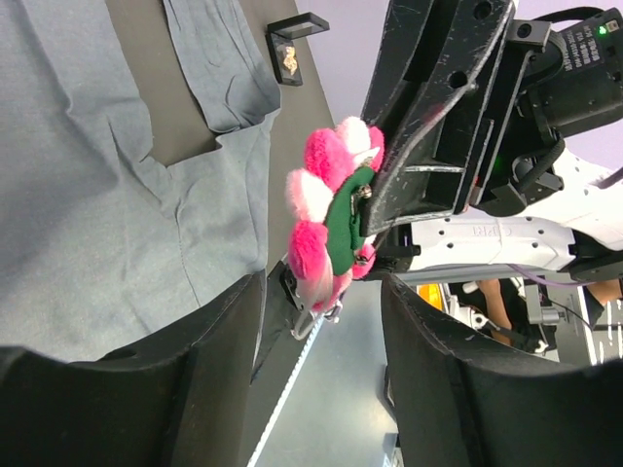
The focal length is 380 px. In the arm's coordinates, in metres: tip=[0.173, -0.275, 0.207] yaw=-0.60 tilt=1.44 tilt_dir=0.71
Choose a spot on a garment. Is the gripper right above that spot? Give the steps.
Garment: pixel (120, 240)
Going straight down, the gripper lands at: (318, 283)
Gap right in the picture ≈ 0.025 m, ignoring height (the point only appears left of the landing spot because of the viewpoint)
Gap up in the picture ≈ 0.061 m
Picture right, in the arm's axes = (cos(yaw), sin(yaw)) = (cos(-0.60), sin(-0.60)) = (0.825, -0.565)
Picture up, in the arm's axes = (-sin(yaw), cos(yaw)) = (0.565, 0.825)
Move = gap right × picture right + gap up × picture up = 0.025 × (0.825, -0.565) + 0.061 × (0.565, 0.825) = (0.055, 0.036) m
New position = tip + move = (0.173, -0.275) + (0.055, 0.036) = (0.228, -0.239) m
Length of the move = √(0.055² + 0.036²) = 0.066 m
Lined up (within 0.02 m)? 0.066 ≥ 0.02, so no
